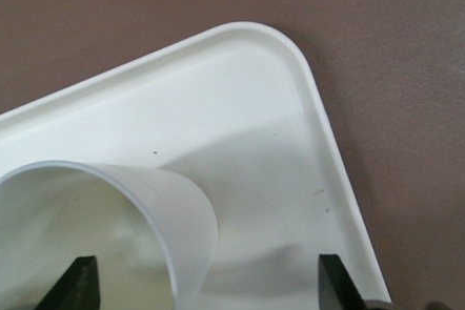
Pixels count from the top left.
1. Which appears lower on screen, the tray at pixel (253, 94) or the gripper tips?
In the picture, the gripper tips appear lower than the tray at pixel (253, 94).
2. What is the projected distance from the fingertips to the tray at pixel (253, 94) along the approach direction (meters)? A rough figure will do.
0.04 m in the pointing direction.
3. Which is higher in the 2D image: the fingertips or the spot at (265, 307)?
In the 2D image, the fingertips appear higher than the spot at (265, 307).
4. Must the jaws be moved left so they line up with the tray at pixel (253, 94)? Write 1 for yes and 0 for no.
0
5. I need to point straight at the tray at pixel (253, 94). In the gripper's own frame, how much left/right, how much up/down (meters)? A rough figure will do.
It's 0.02 m to the right and 0.07 m up in the gripper's frame.
